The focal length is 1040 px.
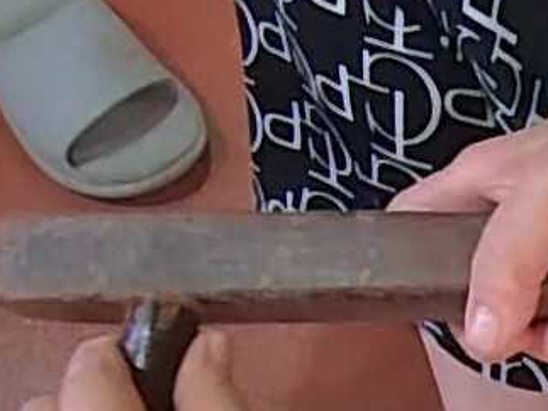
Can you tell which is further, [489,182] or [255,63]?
[255,63]

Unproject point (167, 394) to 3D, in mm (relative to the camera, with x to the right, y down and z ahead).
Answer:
(-33, 58, 327)

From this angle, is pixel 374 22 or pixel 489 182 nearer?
pixel 489 182

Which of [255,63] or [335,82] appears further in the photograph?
[255,63]

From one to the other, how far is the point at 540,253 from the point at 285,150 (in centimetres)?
20.5

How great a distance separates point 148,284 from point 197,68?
14.88 inches

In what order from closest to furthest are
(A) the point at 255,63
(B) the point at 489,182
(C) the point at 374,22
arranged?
(B) the point at 489,182 → (C) the point at 374,22 → (A) the point at 255,63

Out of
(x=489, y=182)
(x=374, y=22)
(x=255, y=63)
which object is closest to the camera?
(x=489, y=182)

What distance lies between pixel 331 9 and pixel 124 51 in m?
0.298

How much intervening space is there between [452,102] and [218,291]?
12.1 centimetres

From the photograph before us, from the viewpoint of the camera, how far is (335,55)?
0.408m

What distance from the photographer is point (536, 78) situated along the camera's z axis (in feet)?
1.212

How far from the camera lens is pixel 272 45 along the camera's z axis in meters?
0.469

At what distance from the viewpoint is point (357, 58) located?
0.402m

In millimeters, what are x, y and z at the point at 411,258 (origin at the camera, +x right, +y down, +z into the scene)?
(44, 17, 331)

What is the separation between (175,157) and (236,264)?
1.069 feet

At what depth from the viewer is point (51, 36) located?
67.1 centimetres

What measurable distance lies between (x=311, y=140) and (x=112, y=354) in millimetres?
183

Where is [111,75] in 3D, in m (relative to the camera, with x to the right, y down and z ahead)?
(-0.102, -0.082, 0.666)

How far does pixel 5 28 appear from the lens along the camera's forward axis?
2.408 ft

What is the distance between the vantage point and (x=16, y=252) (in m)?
0.388

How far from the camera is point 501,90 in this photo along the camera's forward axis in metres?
0.377

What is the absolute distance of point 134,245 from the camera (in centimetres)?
36.9
